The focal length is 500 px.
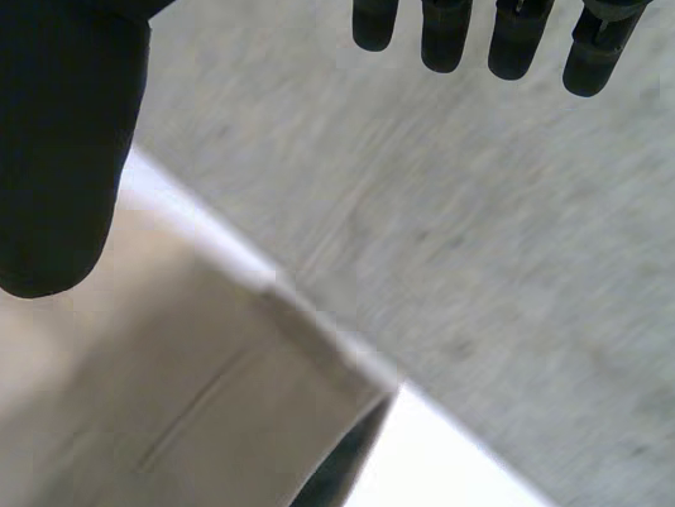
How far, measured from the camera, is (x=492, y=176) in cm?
54.7

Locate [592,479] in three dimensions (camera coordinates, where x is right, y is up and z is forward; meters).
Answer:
(0.269, -0.239, 0.517)

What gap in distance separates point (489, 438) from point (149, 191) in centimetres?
52.0

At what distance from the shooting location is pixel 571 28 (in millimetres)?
511

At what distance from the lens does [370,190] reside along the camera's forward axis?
60.4cm

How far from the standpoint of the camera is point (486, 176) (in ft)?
1.805

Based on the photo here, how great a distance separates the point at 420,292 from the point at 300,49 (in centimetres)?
34.3

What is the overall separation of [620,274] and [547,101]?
0.646 feet

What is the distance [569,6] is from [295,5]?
0.329m

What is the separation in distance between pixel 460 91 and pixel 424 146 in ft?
0.239

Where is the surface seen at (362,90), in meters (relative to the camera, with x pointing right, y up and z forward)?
(0.030, 0.199, 0.604)

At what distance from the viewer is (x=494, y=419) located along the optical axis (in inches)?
21.82

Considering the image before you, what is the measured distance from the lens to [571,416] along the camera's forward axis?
0.523 meters

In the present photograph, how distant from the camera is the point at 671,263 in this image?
0.483 metres

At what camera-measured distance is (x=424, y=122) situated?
0.575 m

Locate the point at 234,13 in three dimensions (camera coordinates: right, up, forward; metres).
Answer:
(-0.139, 0.325, 0.670)

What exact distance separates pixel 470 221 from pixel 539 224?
0.073m

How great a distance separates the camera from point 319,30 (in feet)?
2.044
